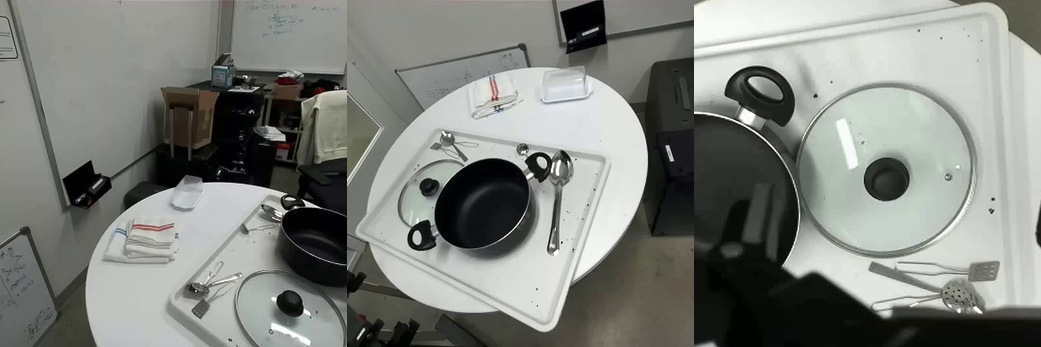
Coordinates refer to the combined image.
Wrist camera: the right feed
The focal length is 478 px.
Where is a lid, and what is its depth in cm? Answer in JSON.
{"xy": [887, 178], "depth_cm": 63.0}
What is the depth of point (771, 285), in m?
0.10
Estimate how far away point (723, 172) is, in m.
0.68
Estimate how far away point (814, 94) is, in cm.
64.7
